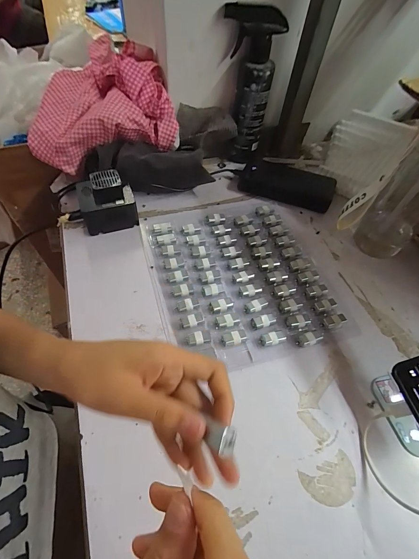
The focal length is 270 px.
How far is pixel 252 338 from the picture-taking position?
0.330 m

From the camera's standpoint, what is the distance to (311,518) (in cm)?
23.3

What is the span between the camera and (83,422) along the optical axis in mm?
259

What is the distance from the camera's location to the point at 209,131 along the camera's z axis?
499 mm

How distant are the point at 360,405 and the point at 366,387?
0.022 m

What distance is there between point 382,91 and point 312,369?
2.019ft

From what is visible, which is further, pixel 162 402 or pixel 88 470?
pixel 88 470

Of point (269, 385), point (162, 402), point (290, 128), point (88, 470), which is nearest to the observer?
point (162, 402)

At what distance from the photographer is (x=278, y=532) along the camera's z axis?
0.736 ft

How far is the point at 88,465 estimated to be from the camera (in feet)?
0.788

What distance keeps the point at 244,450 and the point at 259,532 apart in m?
0.064

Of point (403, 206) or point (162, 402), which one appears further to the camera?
point (403, 206)

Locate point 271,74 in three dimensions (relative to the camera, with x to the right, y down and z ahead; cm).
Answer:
(9.1, -30.6, 46.0)

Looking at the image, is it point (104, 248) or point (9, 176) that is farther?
point (9, 176)

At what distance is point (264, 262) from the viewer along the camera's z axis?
397mm

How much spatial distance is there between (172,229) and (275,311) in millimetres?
199

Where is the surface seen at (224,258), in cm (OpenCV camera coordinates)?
(2.0, -2.7, 39.9)

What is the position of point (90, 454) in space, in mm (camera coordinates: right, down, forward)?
(-117, 172, 246)

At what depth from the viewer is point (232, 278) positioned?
38.0 centimetres

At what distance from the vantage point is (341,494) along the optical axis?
246 mm

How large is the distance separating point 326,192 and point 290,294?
20.0 centimetres

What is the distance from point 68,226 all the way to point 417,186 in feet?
1.606

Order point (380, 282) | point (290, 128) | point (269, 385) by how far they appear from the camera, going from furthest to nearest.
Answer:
point (290, 128), point (380, 282), point (269, 385)
